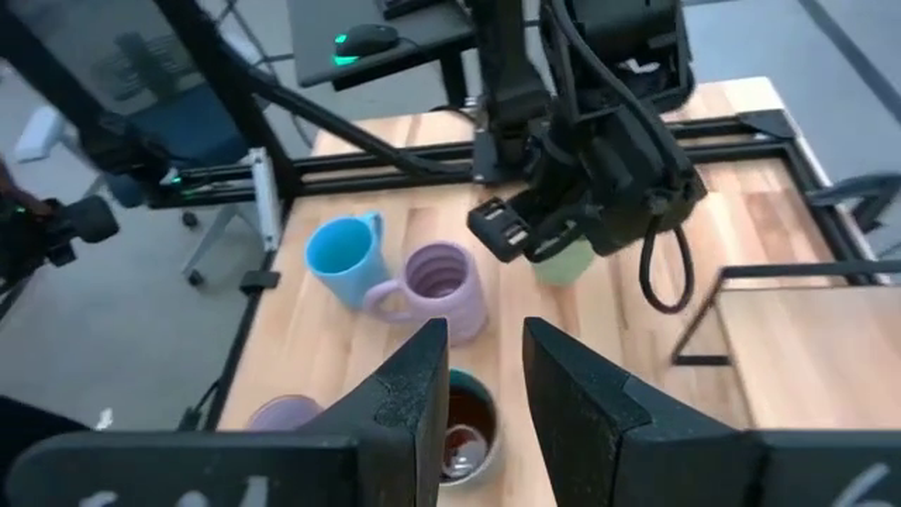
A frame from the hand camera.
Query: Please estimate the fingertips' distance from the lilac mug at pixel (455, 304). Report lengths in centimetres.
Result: Around 36.9cm, I'd say.
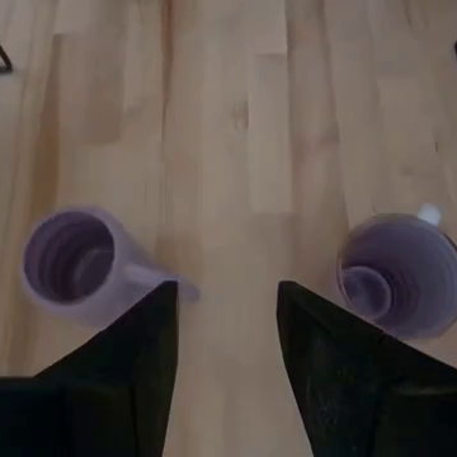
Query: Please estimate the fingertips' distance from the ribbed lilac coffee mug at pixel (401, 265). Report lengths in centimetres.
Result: Around 28.2cm, I'd say.
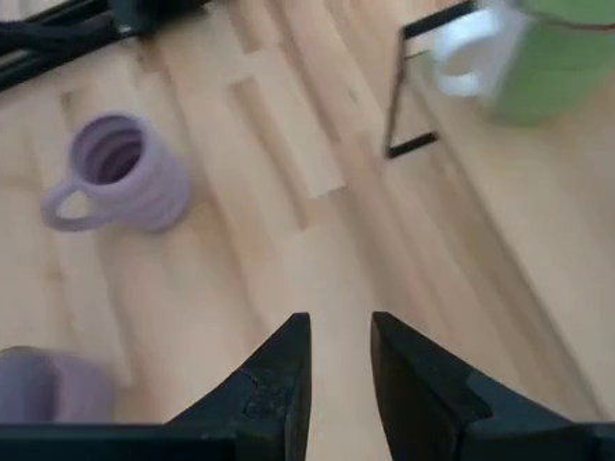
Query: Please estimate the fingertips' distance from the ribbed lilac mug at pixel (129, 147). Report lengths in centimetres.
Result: Around 39.0cm, I'd say.
